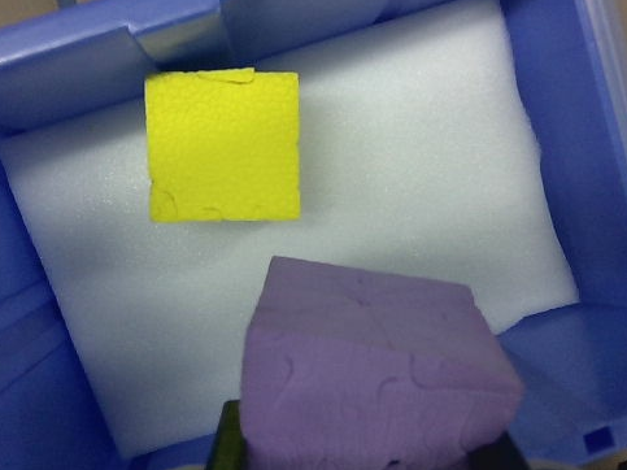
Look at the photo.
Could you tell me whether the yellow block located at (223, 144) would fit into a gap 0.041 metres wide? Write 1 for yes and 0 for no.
0
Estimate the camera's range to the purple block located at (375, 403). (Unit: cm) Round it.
13
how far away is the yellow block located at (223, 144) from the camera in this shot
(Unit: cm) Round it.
24
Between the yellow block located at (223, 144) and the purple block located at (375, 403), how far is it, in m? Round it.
0.14
